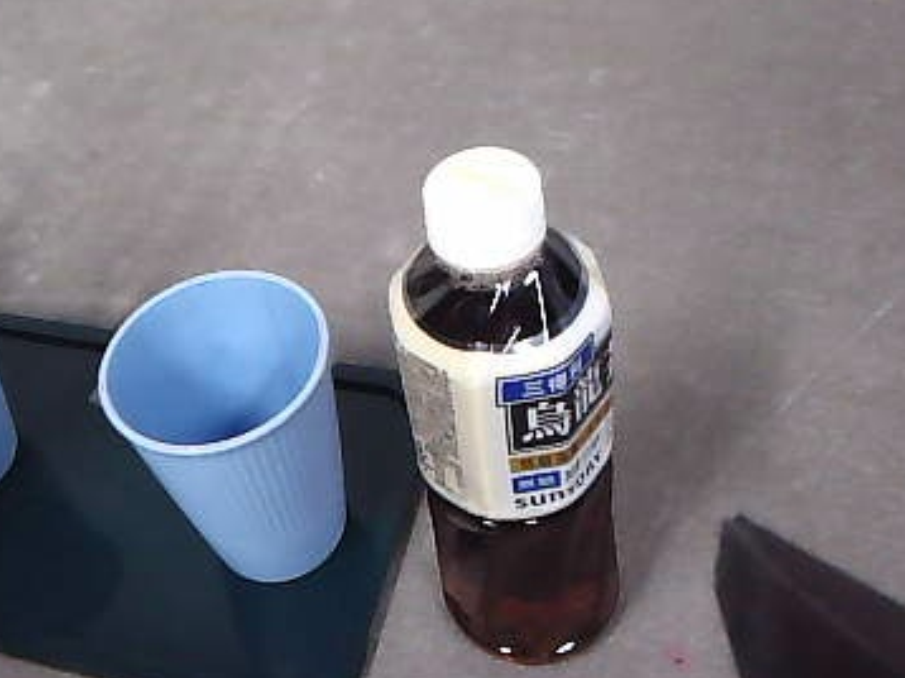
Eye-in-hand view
**Question:** Relative to the gripper, how far over to the left or right is the tray at (87,567)? Answer in cm.
**Answer:** Left: 9.1 centimetres

**Question:** Forward gap along the gripper's axis between gripper tips and the tray at (87,567)? Answer in cm.
**Answer:** Around 29.3 centimetres

**Question:** What vertical correction in the tool frame aligns the tool tip with the tray at (87,567)? Answer in cm.
**Answer:** Down: 20.8 centimetres

